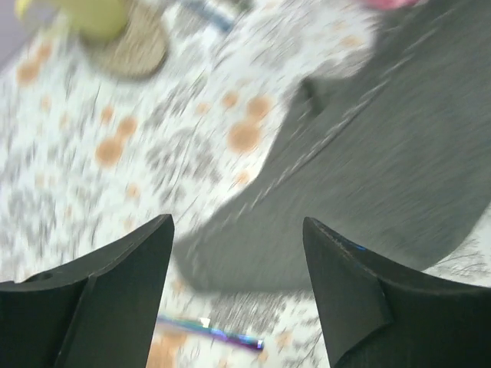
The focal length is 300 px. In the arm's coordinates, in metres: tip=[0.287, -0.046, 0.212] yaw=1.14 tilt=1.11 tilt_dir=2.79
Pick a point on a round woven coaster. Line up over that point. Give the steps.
Round woven coaster: at (136, 54)
Spot straight below the gripper: (265, 241)
Offset right in the image ≈ -0.176 m
Offset up in the image ≈ 0.257 m
Image right, in the arm's axes = (cos(yaw), sin(yaw)) = (cos(1.14), sin(1.14)) = (0.418, 0.909)
Image up, in the arm's axes = (-sin(yaw), cos(yaw)) = (-0.909, 0.418)
Move = offset right × image right + offset up × image up = -0.176 × (0.418, 0.909) + 0.257 × (-0.909, 0.418) = (-0.307, -0.053) m
Goal = tip + move = (0.287, -0.046) + (-0.307, -0.053) = (-0.020, -0.099) m
Length of the move = √((-0.307)² + (-0.053)²) = 0.312 m
Already lined up (within 0.02 m)? 0.312 ≥ 0.02, so no
